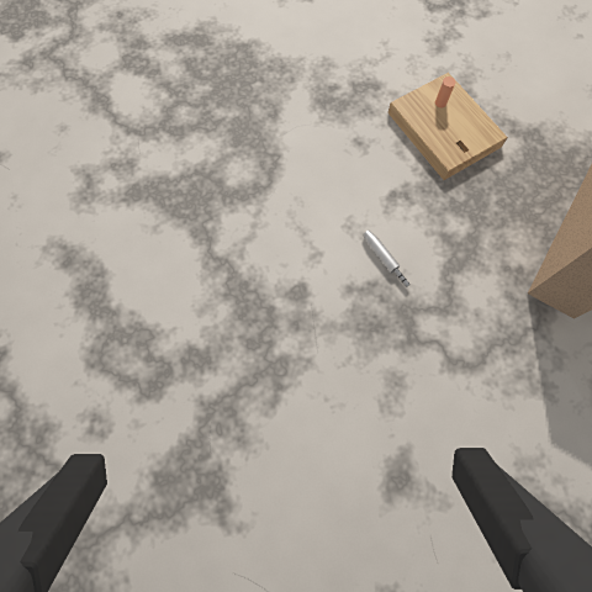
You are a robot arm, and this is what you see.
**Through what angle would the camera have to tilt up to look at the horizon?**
About 71°.

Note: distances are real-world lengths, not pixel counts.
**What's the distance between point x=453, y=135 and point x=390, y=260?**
About 10.6 centimeters.

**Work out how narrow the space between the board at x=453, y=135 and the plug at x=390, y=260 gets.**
About 6.8 centimeters.

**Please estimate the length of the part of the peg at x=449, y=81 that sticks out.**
About 2.0 centimeters.

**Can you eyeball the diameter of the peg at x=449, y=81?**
About 0.9 centimeters.

